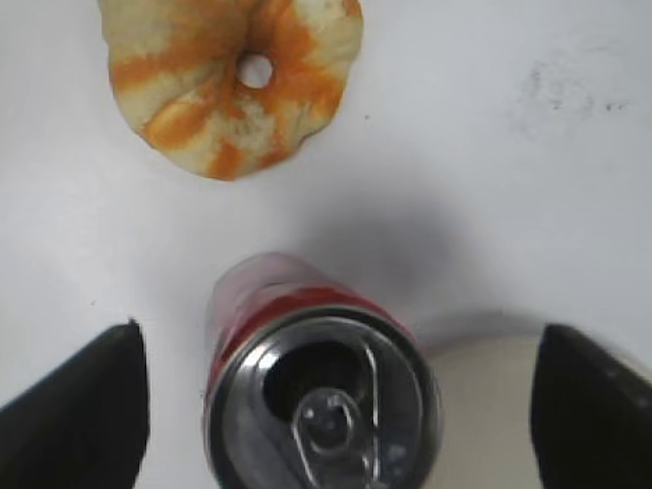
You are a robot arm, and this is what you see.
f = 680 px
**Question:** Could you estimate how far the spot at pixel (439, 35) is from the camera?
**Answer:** approximately 0.265 metres

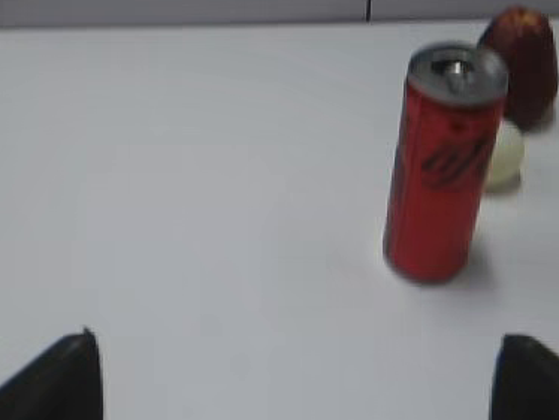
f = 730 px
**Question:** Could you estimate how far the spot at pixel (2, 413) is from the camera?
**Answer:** approximately 0.091 metres

